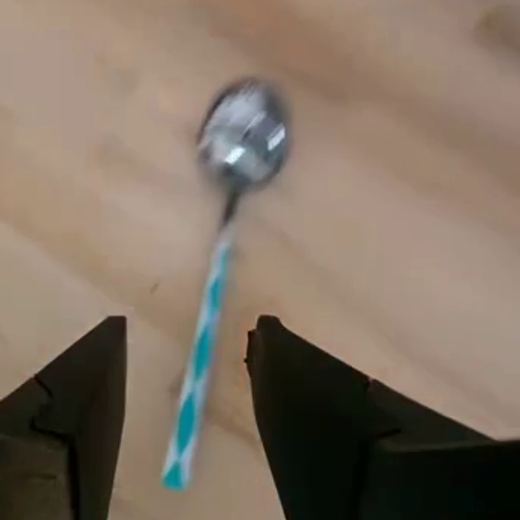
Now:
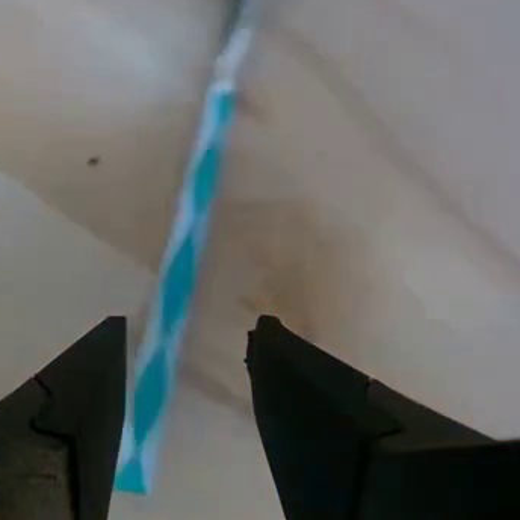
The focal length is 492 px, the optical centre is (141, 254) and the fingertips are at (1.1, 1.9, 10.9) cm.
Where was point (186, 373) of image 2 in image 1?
[209, 410]
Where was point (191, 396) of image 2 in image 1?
[213, 427]
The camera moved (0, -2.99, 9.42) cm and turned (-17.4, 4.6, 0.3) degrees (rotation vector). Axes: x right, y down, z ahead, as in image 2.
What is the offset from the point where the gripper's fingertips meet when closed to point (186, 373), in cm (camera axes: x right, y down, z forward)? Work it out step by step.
Match in image 1: (209, 410)
Lens distortion: small
Corrected for the turn = (209, 410) rotated by (17.4, -4.6, -0.3) degrees = (167, 255)
Disparity in y = 255 − 373 = -118 px
Pixels from centre = 255 − 254 = 1 px
Depth = (focal length × move down − pixels from centre × move ahead) ÷ disparity = (492 × (-2.99) − 1 × 9.42) ÷ (-118) = (-1471.08 − 9.42) ÷ (-118) = -1480.5 ÷ (-118) = 12.5 cm
Right of the camera = (x − centre x) × depth ÷ focal length = (186 − 141) × 12.5 ÷ 492 = 1.1 cm
Down from the camera = (y − centre y) × depth ÷ focal length = (373 − 254) × 12.5 ÷ 492 = 3.0 cm
From the fingertips = (right, down, depth) − fingertips = (1.1, 3.0, 12.5) − (1.1, 1.9, 10.9) = (0.0, 1.1, 1.6) cm
If I closed now, would that point be between the fingertips? maybe
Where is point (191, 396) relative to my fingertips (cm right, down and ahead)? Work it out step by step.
Match in image 1: (213, 427)
Lens distortion: small
Corrected for the turn = (213, 427) rotated by (17.4, -4.6, -0.3) degrees = (170, 270)
Disparity in y = 270 − 396 = -126 px
Pixels from centre = 270 − 254 = 16 px
Depth = (focal length × move down − pixels from centre × move ahead) ÷ disparity = (492 × (-2.99) − 16 × 9.42) ÷ (-126) = (-1471.08 − 150.72) ÷ (-126) = -1621.8 ÷ (-126) = 12.9 cm
Right of the camera = (x − centre x) × depth ÷ focal length = (191 − 141) × 12.9 ÷ 492 = 1.3 cm
Down from the camera = (y − centre y) × depth ÷ focal length = (396 − 254) × 12.9 ÷ 492 = 3.7 cm
From the fingertips = (right, down, depth) − fingertips = (1.3, 3.7, 12.9) − (1.1, 1.9, 10.9) = (0.2, 1.8, 2.0) cm
If I closed now, would that point be between the fingertips? no
